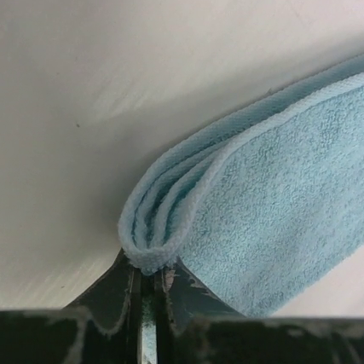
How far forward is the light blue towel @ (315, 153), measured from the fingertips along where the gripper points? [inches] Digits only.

1.7

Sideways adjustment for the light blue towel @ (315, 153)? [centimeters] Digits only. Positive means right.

7.8

